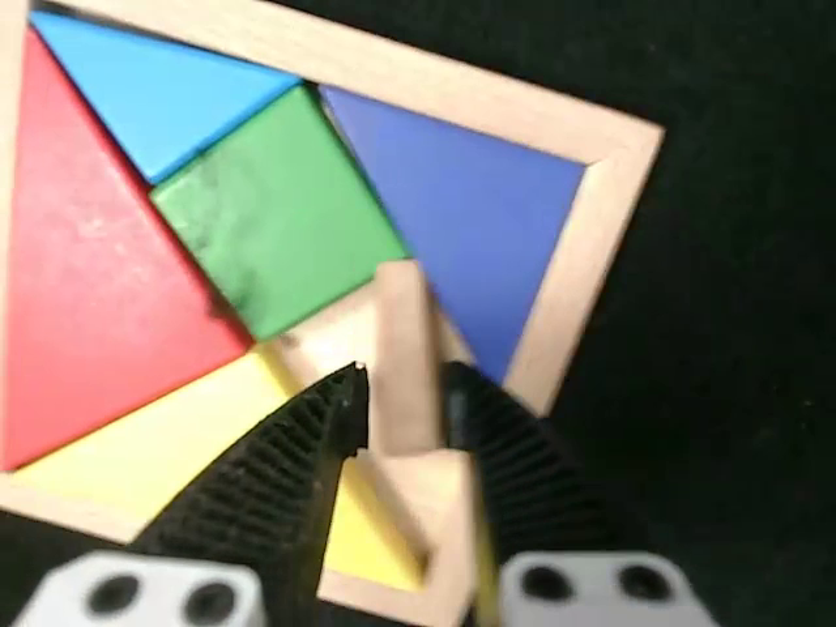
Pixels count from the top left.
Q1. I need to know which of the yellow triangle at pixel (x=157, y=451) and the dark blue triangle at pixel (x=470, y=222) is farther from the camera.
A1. Looks like the yellow triangle.

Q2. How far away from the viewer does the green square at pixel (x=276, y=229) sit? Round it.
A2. 12 cm or so.

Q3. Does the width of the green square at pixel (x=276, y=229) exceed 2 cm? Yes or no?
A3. Yes.

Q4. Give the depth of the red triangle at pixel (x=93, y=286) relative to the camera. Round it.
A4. 12 cm.

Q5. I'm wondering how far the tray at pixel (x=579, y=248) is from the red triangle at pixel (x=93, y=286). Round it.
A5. Best guess: 10 cm.

